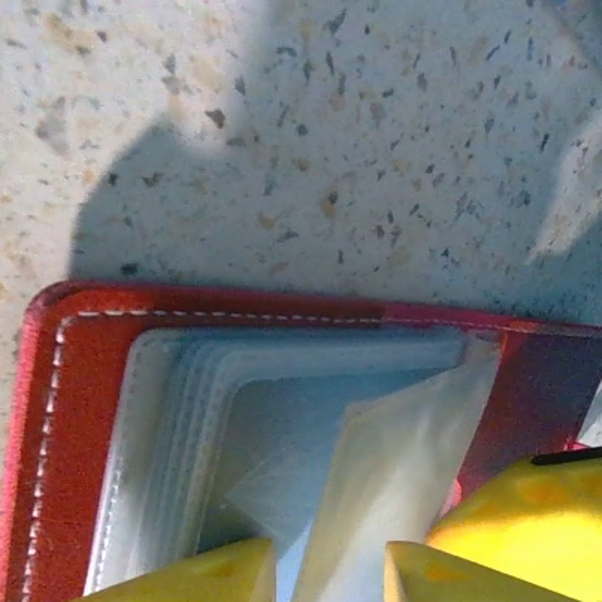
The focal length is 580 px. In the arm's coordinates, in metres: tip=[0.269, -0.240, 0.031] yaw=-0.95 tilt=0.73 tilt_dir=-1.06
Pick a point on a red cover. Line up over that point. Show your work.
Red cover: pixel (79, 329)
Where the gripper would land: (297, 541)
Offset right in the picture ≈ -0.024 m
Offset up in the picture ≈ 0.047 m
Picture right, in the arm's axes = (cos(yaw), sin(yaw)) = (cos(-0.95), sin(-0.95)) = (0.582, -0.813)
Picture up, in the arm's axes = (-sin(yaw), cos(yaw)) = (0.813, 0.582)
Move = offset right * picture right + offset up * picture up = -0.024 * (0.582, -0.813) + 0.047 * (0.813, 0.582) = (0.024, 0.047) m
New position = tip + move = (0.269, -0.240) + (0.024, 0.047) = (0.293, -0.193) m
Length of the move = sqrt(0.024^2 + 0.047^2) = 0.053 m
Lined up before the move (within 0.02 m)? 0.053 >= 0.02, so no
